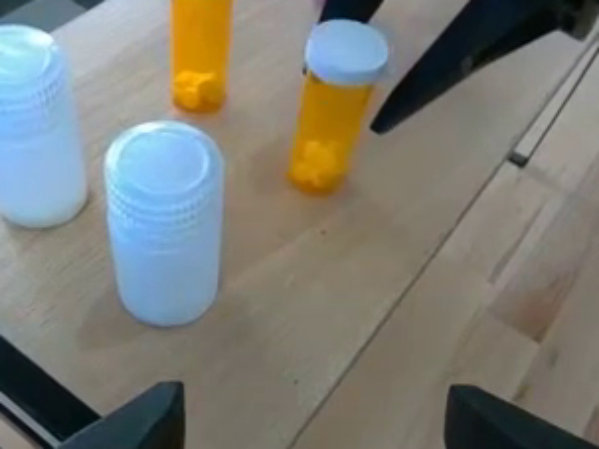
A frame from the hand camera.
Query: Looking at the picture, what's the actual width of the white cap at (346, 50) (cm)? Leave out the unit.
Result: 2.7
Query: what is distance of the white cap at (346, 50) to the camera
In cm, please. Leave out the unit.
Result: 20.7
